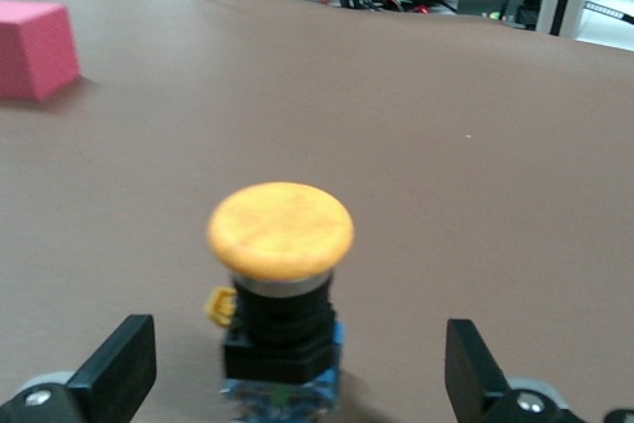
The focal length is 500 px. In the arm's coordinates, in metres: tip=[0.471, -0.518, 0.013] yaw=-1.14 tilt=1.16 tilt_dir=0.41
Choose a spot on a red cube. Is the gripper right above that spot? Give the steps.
Red cube: pixel (14, 49)
Spot straight below the gripper: (301, 347)
Offset right in the picture ~ -0.213 m
Offset up in the picture ~ 0.230 m
Picture right, in the arm's axes = (cos(yaw), sin(yaw)) = (cos(-1.14), sin(-1.14)) = (0.418, -0.909)
Picture up, in the arm's axes = (-sin(yaw), cos(yaw)) = (0.909, 0.418)
Move = offset right * picture right + offset up * picture up = -0.213 * (0.418, -0.909) + 0.230 * (0.909, 0.418) = (0.120, 0.290) m
Goal = tip + move = (0.471, -0.518) + (0.120, 0.290) = (0.591, -0.228) m
Distance to move = sqrt(0.120**2 + 0.290**2) = 0.314 m
Lined up (within 0.02 m)? 0.314 >= 0.02, so no
